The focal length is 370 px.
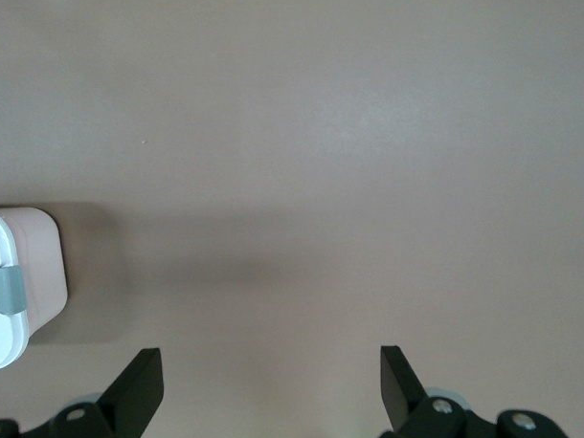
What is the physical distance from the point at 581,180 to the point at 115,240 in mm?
772

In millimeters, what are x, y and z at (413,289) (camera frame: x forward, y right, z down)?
(622, 204, 119)

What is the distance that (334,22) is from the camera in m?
0.560

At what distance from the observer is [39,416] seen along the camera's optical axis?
0.697 metres

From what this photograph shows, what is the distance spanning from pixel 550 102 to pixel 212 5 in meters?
0.544

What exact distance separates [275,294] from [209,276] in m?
0.117

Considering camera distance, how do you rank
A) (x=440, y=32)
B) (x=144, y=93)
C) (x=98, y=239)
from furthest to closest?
(x=98, y=239) > (x=144, y=93) > (x=440, y=32)

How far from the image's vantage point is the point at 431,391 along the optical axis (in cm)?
65.1

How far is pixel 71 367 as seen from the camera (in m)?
0.678

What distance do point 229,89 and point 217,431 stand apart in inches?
24.06

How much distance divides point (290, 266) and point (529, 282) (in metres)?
0.402

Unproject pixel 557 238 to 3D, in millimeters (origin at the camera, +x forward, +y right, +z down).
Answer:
(596, 435, 32)

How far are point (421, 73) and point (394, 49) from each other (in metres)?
0.055

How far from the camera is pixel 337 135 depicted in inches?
23.14

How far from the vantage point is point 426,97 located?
57.2cm

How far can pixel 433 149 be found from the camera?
584 mm

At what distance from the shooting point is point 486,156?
0.581 metres

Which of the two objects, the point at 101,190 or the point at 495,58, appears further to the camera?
the point at 101,190

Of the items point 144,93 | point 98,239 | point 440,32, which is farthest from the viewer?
point 98,239

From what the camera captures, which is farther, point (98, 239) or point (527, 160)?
point (98, 239)

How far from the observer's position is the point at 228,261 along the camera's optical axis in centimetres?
63.0

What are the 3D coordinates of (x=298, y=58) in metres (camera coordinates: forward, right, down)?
(0.572, 0.010, -0.248)

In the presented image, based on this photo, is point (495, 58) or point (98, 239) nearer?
point (495, 58)
